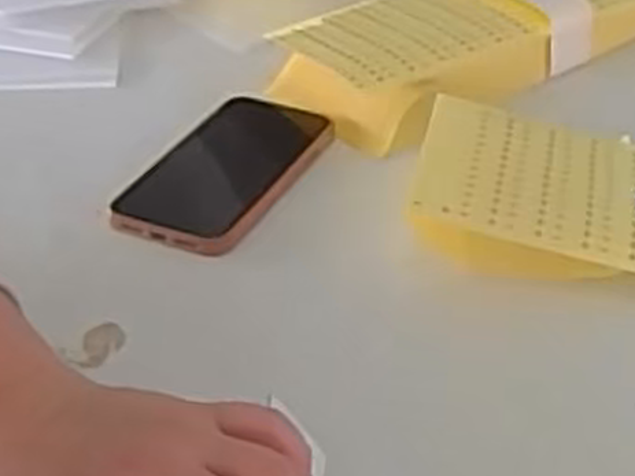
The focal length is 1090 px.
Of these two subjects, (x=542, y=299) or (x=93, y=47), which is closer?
(x=542, y=299)

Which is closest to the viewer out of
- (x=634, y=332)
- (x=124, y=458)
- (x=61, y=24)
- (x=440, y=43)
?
(x=124, y=458)

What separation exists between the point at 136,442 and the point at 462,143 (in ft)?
0.978

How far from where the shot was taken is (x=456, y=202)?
571mm

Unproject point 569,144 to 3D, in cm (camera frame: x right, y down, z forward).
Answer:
(14.7, -5.4, 62.9)

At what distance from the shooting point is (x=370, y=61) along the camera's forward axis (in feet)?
2.329

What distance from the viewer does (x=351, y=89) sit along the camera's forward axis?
0.704 metres

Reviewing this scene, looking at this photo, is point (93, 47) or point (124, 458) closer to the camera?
point (124, 458)

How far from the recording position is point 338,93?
707mm

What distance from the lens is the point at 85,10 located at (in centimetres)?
81.7

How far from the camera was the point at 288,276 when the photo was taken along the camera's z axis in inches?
22.90

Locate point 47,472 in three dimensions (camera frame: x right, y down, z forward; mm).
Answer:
(-95, 82, 385)

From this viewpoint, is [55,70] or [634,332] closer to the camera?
[634,332]

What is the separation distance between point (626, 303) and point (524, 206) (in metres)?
0.074

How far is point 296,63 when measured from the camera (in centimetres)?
72.4

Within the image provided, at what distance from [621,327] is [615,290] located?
2.9 cm

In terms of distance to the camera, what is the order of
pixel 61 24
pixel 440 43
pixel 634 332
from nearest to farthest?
1. pixel 634 332
2. pixel 440 43
3. pixel 61 24

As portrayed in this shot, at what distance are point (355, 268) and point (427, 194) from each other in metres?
0.055

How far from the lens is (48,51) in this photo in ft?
2.534

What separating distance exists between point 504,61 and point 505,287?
21.4 cm

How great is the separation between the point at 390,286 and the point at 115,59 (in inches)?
12.21

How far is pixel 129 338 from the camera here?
54.9 cm

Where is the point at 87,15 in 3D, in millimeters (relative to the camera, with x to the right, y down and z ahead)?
(-168, -162, 811)
